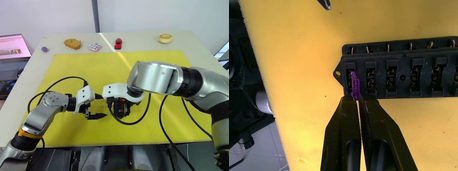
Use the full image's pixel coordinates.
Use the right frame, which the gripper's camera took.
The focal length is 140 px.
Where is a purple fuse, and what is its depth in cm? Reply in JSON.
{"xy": [355, 85], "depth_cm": 9.7}
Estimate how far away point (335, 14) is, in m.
0.110
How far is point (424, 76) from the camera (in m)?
0.097
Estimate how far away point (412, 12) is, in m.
0.101
